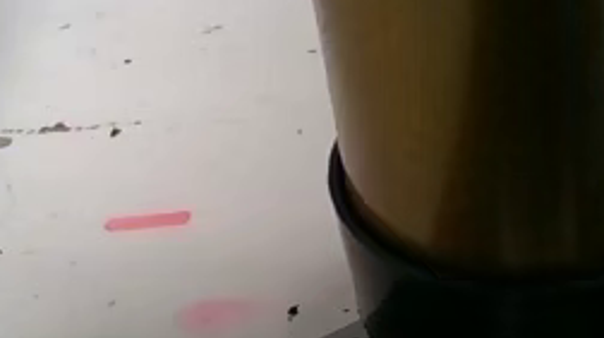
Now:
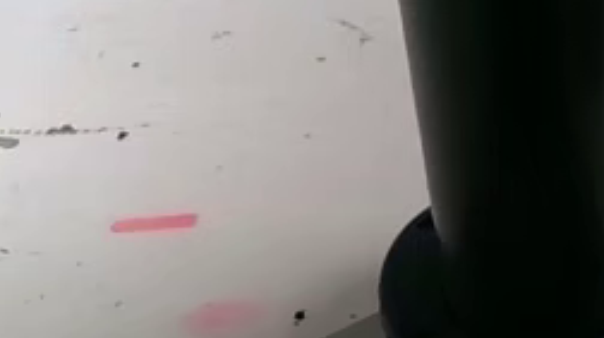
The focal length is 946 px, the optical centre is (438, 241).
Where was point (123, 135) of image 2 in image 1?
[116, 132]
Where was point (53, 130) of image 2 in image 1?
[46, 129]
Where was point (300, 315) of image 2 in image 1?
[294, 310]
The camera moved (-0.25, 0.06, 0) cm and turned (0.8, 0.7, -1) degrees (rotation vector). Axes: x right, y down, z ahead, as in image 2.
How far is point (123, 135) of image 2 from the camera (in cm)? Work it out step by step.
In image 1: (116, 132)
Lens distortion: small
Without the rotation = (116, 132) rotated by (-0.8, -0.7, 1) degrees = (105, 139)
Shift in x = 105 - 123 = -18 px
Pixels from centre = 105 - 438 = -333 px
Depth = (focal length × move right - pixels from centre × move ahead) / shift = (946 × (-0.25) - (-333) × 0) / (-18) = (-236.5 - 0) / (-18) = -236.5 / (-18) = 13.1 cm
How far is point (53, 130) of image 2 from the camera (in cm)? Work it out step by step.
In image 1: (46, 129)
Lens distortion: small
Without the rotation = (46, 129) rotated by (-0.8, -0.7, 1) degrees = (35, 135)
Shift in x = 35 - 53 = -18 px
Pixels from centre = 35 - 438 = -403 px
Depth = (focal length × move right - pixels from centre × move ahead) / shift = (946 × (-0.25) - (-403) × 0) / (-18) = (-236.5 - 0) / (-18) = -236.5 / (-18) = 13.1 cm
